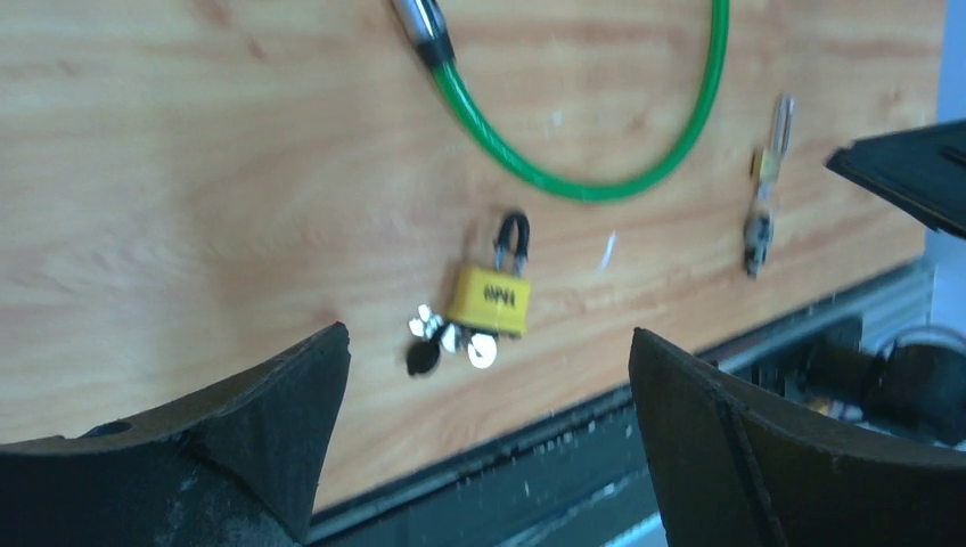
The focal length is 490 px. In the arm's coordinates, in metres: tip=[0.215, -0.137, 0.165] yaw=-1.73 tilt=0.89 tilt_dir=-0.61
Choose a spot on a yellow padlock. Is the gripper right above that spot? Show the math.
Yellow padlock: at (491, 295)
Where the gripper would land: (360, 277)
Gap right in the image ≈ 0.073 m
Gap up in the image ≈ -0.012 m
Image right, in the arm's axes = (cos(yaw), sin(yaw)) = (cos(-1.73), sin(-1.73)) = (-0.159, -0.987)
Image up, in the arm's axes = (-sin(yaw), cos(yaw)) = (0.987, -0.159)
Move = gap right × image right + gap up × image up = 0.073 × (-0.159, -0.987) + (-0.012) × (0.987, -0.159) = (-0.023, -0.070) m
Goal = tip + move = (0.215, -0.137) + (-0.023, -0.070) = (0.192, -0.207) m
Length of the move = √((-0.023)² + (-0.070)²) = 0.074 m
Lined up (within 0.02 m)? 0.074 ≥ 0.02, so no
